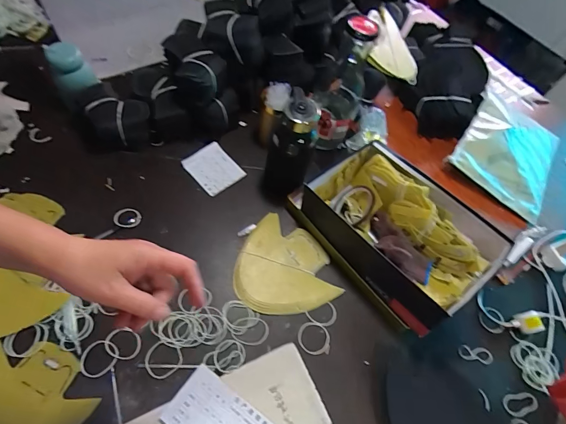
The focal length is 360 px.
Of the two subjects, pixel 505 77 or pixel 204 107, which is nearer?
pixel 204 107

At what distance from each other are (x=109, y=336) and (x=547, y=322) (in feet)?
2.63

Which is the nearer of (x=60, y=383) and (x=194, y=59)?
(x=60, y=383)

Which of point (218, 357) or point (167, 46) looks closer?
point (218, 357)

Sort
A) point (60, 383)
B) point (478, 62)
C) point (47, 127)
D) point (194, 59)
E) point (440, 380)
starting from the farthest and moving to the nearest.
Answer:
1. point (478, 62)
2. point (47, 127)
3. point (194, 59)
4. point (440, 380)
5. point (60, 383)

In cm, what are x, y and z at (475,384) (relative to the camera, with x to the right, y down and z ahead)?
(33.8, 30.2, 62.8)

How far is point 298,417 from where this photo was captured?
568 millimetres

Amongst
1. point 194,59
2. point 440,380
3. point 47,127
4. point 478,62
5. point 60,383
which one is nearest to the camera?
point 60,383

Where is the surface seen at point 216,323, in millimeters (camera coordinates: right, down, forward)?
(-115, 195, 623)

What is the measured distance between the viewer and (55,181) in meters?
0.72

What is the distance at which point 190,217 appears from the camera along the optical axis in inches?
28.12

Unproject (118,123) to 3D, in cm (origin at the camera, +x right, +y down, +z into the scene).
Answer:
(-32.5, -17.5, 70.9)

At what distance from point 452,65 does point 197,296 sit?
99.6cm

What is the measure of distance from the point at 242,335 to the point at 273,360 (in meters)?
0.07

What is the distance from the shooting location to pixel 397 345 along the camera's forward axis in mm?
640

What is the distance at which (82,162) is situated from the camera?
29.68 inches

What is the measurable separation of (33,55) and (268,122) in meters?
0.58

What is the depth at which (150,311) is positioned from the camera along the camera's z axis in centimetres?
33.7

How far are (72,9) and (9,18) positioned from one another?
17.4 centimetres

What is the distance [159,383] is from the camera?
56.7cm

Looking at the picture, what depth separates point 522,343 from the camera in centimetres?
68.1

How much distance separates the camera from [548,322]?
2.268 feet

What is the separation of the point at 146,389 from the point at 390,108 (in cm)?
84.5
